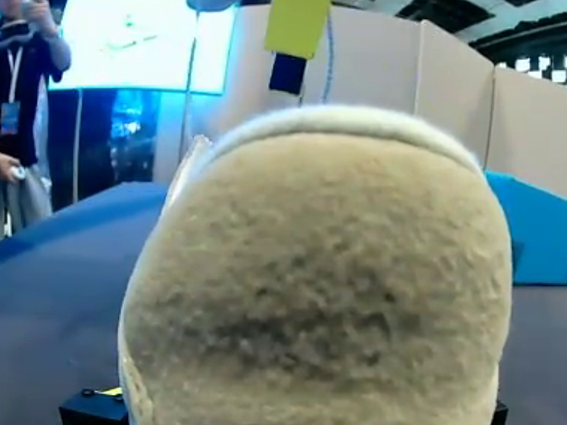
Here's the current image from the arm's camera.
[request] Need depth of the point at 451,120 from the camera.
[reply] I'd estimate 1.79 meters.
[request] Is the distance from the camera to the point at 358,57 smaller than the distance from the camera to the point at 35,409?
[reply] No.
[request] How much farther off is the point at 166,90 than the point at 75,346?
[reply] I'd say 1.47 meters.
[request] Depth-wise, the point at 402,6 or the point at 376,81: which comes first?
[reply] It's the point at 376,81.
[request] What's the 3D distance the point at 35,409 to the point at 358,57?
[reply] Roughly 2.00 meters.
